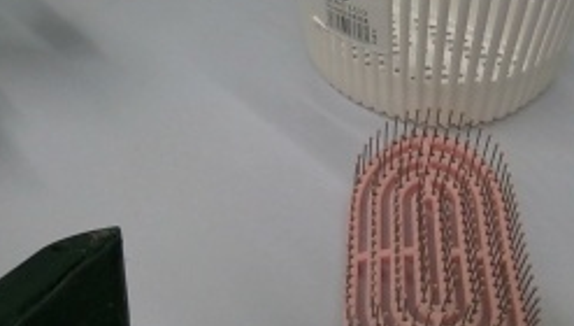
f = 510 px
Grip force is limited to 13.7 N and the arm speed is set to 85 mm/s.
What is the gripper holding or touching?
Nothing that can be seen
How far off is the surface at (63, 213) from whoever took this picture?
approximately 26.2 centimetres
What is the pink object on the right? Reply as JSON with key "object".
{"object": "hairbrush"}
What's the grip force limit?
The grip force limit is 13.7 N.
Seen from the camera, which is farther off, the surface at (386, 278) or the surface at (382, 52)?
the surface at (382, 52)
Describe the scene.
A pink hairbrush with dark bristles lies bristle-side up on a plain, light grey surface. Behind it is a white slatted basket with a barcode label, partly out of frame. A dark green, pointed shape, likely a gripper finger, shows at the lower left.
